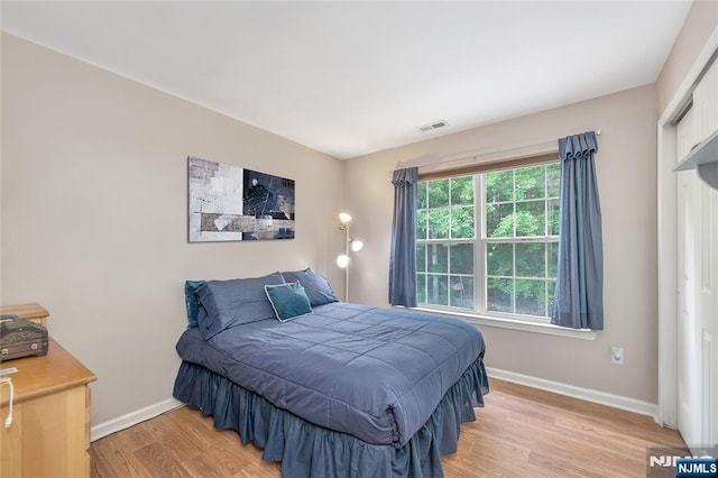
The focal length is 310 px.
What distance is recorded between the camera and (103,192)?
214 cm

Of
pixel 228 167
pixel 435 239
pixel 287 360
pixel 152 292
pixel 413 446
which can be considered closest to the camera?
pixel 413 446

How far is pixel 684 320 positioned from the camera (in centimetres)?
199

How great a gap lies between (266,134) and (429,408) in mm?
2914

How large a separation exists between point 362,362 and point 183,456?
1315 mm

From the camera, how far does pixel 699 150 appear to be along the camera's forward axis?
81 cm

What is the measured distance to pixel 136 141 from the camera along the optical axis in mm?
2299

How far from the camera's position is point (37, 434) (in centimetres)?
106

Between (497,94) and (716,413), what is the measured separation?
93.4 inches

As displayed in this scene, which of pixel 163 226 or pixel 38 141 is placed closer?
pixel 38 141

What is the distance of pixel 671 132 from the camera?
2176 millimetres

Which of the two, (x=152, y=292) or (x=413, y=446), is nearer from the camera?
(x=413, y=446)

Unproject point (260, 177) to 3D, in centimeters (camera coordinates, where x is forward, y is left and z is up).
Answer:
(317, 100, 62)

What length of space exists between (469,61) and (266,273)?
8.53 feet

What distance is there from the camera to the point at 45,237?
191cm

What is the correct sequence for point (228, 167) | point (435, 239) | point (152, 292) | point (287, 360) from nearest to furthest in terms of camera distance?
1. point (287, 360)
2. point (152, 292)
3. point (228, 167)
4. point (435, 239)

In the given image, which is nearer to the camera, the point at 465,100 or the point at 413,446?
the point at 413,446

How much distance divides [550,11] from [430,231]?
2256 mm

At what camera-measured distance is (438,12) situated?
1.66 m

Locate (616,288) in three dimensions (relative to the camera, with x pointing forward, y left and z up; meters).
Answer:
(2.50, -2.07, -0.40)

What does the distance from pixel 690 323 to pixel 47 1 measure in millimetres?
4018

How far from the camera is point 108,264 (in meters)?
2.15

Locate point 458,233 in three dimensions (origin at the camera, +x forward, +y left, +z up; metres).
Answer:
(3.37, -1.08, 0.05)
